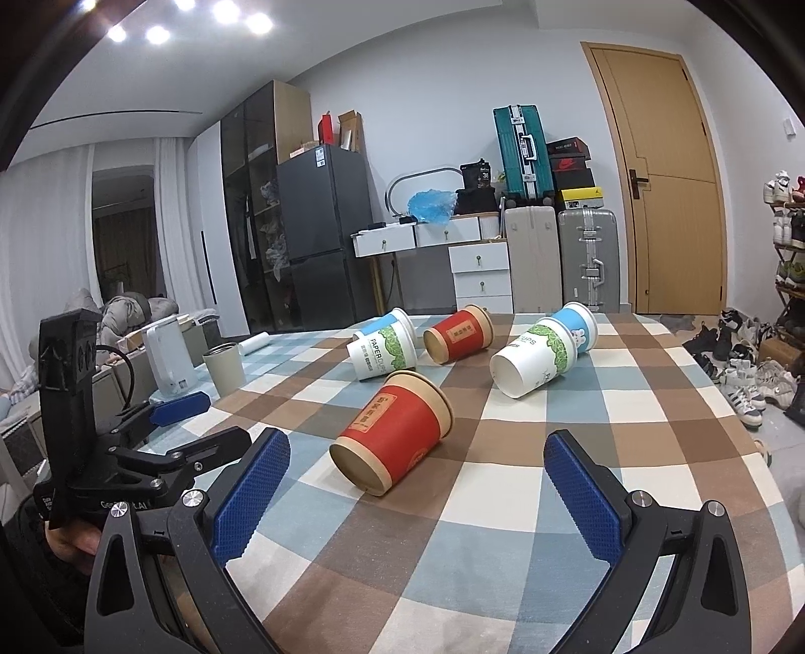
Is the 2 centimetres finger gap too small to fit the red paper cup at (409, 416)? Answer yes or no. Answer: Yes.
Which horizontal direction does the beige tumbler at (225, 364) take toward the green-print white cup at (387, 350) in this image, right or left? Answer: right
Which way does the blue cup at (574, 316) need to move relative to the camera to reach the red paper cup at (409, 416), farther or closer? Answer: closer
Which side of the image should the blue cup at (574, 316) move toward to become horizontally centred? Answer: left
When the white kettle at (169, 357) is the comparison point, does the blue cup at (574, 316) sit farther from the camera or closer to it? Answer: closer
Which horizontal direction does the beige tumbler at (225, 364) take toward the red paper cup at (409, 416) in this image, right or left? Answer: right
Move the white kettle at (169, 357), not the camera: which way, horizontally, gets it centred in the image? Answer: right
